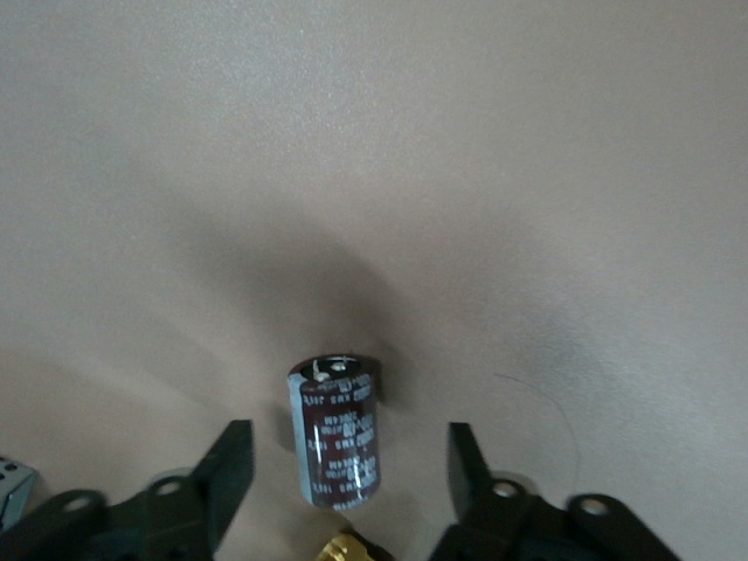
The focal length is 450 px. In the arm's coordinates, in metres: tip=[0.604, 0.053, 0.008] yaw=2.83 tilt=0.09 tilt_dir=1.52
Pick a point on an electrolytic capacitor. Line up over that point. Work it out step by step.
Electrolytic capacitor: pixel (336, 434)
Where the gripper would land: (349, 456)
Error right in the picture ≈ -0.004 m
Error up in the picture ≈ 0.016 m
Picture right, in the arm's axes = (cos(yaw), sin(yaw)) = (cos(2.83), sin(2.83)) = (-0.952, 0.307)
Picture up, in the arm's axes = (-sin(yaw), cos(yaw)) = (-0.307, -0.952)
Move = error right × picture right + error up × picture up = -0.004 × (-0.952, 0.307) + 0.016 × (-0.307, -0.952) = (-0.001, -0.016) m
New position = tip + move = (0.604, 0.053) + (-0.001, -0.016) = (0.603, 0.037) m
Distance to move = √((-0.001)² + (-0.016)²) = 0.016 m
Lined up to begin with (within 0.02 m)? 0.016 < 0.02, so yes
